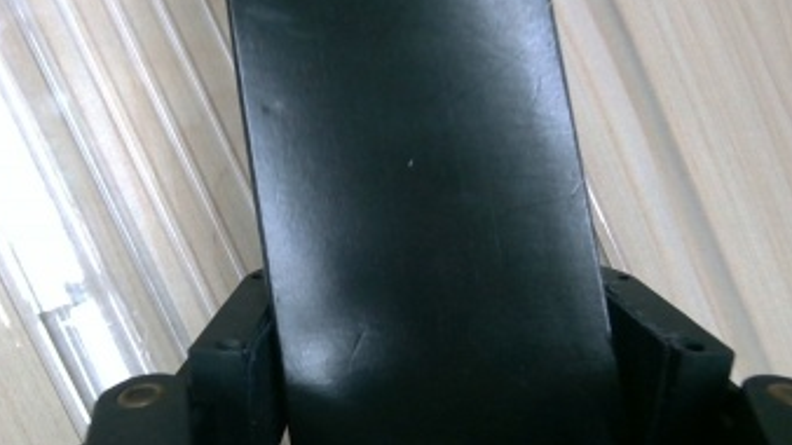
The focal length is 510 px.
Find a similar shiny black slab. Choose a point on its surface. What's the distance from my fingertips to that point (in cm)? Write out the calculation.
Where the fingertips would meet: pixel (430, 296), depth ~ 11.2 cm
Similar shiny black slab: pixel (451, 385), depth ~ 7.3 cm
Forward = object depth - fingertip depth = 7.3 - 11.2 = -3.9 cm
Right of the fingertips ~ 0.0 cm
Down from the fingertips ~ 1.0 cm
Total distance = sqrt(forward**2 + right**2 + down**2) = sqrt((-3.9)**2 + 0.0**2 + 1.0**2) = 4.0 cm
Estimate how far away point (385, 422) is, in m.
0.072
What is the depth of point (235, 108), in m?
0.135
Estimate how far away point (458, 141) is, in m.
0.077
